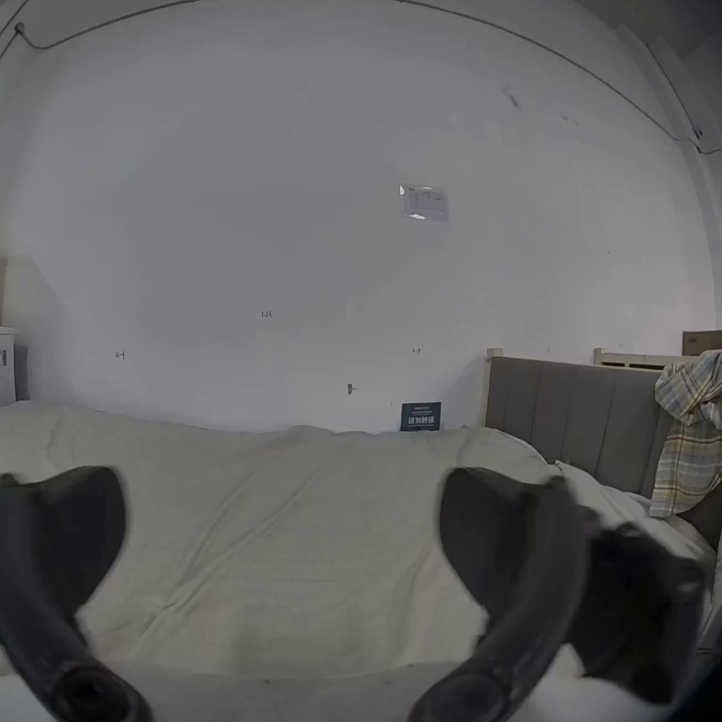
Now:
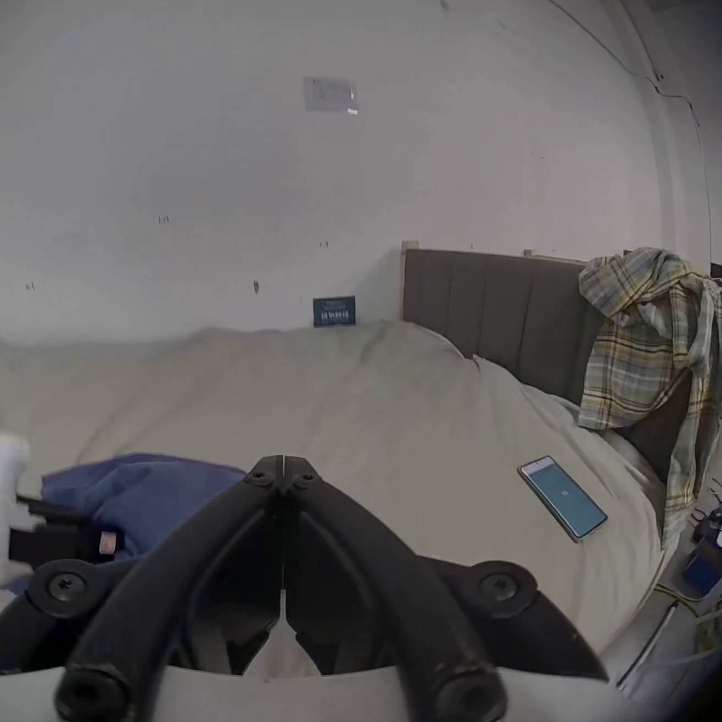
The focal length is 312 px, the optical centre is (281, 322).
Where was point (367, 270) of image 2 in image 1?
[453, 376]
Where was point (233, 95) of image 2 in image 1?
[336, 199]
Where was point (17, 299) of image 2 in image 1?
[102, 364]
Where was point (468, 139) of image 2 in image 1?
[544, 243]
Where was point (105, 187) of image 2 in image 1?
[208, 274]
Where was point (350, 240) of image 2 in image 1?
[440, 347]
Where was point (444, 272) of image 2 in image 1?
[531, 381]
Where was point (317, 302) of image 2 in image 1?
[405, 407]
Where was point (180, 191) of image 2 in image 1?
[284, 289]
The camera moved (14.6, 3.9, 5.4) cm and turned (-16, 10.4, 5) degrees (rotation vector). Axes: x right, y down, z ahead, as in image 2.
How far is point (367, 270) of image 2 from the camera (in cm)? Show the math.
In image 1: (453, 376)
Lens distortion: too large to triangulate
Estimated depth: about 122.1 cm
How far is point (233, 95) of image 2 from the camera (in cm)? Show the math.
In image 1: (336, 199)
Lens distortion: too large to triangulate
Estimated depth: about 99.8 cm
